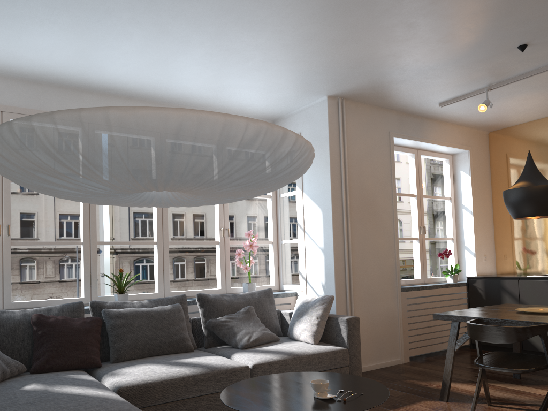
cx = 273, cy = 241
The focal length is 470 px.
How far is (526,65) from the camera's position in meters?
4.17

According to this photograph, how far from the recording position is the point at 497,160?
625 centimetres

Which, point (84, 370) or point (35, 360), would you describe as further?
point (84, 370)

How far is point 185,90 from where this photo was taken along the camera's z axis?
14.6 ft

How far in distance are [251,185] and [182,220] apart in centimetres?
5290

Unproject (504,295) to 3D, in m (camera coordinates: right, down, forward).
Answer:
(2.66, 0.62, 5.44)

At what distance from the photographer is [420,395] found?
3904mm

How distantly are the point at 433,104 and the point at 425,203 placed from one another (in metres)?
47.6

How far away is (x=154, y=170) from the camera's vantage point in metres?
1.75

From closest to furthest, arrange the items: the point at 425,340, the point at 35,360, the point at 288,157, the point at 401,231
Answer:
the point at 288,157
the point at 35,360
the point at 425,340
the point at 401,231

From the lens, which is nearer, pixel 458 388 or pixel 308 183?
pixel 458 388

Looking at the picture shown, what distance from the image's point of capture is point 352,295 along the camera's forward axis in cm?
473

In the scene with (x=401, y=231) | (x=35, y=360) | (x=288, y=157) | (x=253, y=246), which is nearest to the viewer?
(x=288, y=157)

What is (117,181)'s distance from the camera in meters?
1.83

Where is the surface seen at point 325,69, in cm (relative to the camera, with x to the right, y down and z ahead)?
(44, -149, 409)

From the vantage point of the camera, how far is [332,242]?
4.69 meters

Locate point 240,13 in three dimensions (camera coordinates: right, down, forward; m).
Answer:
(-0.22, -1.51, 3.13)

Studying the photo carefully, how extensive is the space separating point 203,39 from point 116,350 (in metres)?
2.38

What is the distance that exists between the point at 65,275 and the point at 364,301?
54653mm

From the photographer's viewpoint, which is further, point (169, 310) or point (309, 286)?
point (309, 286)

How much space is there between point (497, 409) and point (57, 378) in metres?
3.08

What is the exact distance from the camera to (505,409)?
11.3 ft

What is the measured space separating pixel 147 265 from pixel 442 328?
1975 inches
